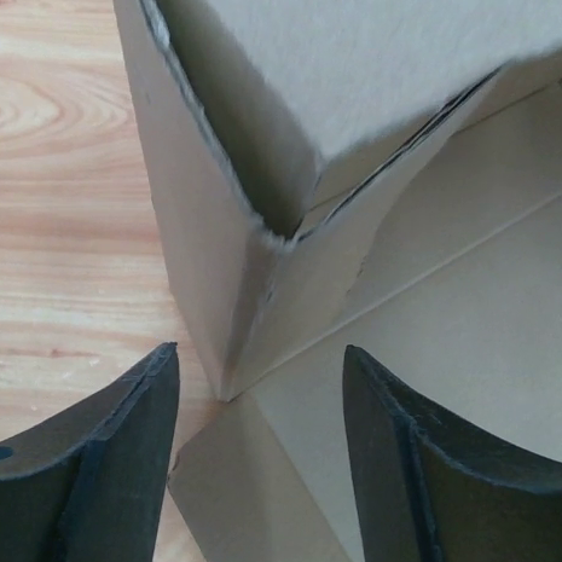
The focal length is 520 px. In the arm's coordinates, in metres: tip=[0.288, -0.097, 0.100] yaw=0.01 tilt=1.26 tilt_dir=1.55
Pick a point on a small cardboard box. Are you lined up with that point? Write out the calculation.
Small cardboard box: pixel (534, 260)
Spot straight below the gripper: (242, 406)
Offset right in the image ≈ 0.151 m
Offset up in the image ≈ 0.078 m
Image right, in the arm's axes = (cos(yaw), sin(yaw)) = (cos(0.01), sin(0.01)) = (1.000, 0.010)
Image up, in the arm's axes = (-sin(yaw), cos(yaw)) = (-0.010, 1.000)
Move = offset right × image right + offset up × image up = 0.151 × (1.000, 0.010) + 0.078 × (-0.010, 1.000) = (0.150, 0.080) m
Target = tip + move = (0.288, -0.097) + (0.150, 0.080) = (0.438, -0.017) m
Length of the move = √(0.150² + 0.080²) = 0.170 m
Lined up (within 0.02 m)? 0.170 ≥ 0.02, so no
